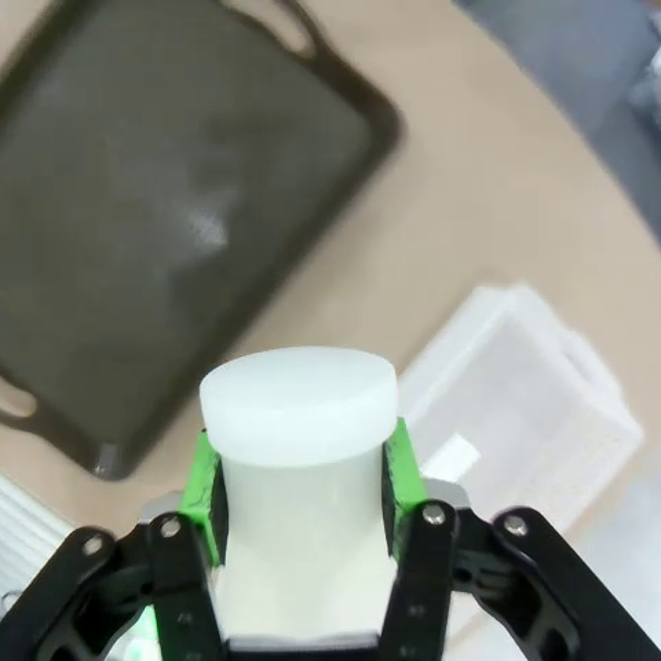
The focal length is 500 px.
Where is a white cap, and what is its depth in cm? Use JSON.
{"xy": [294, 406], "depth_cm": 10.9}
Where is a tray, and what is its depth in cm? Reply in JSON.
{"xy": [156, 159], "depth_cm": 35.5}
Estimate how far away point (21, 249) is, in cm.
36.2
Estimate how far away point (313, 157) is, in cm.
36.6
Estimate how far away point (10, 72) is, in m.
0.32
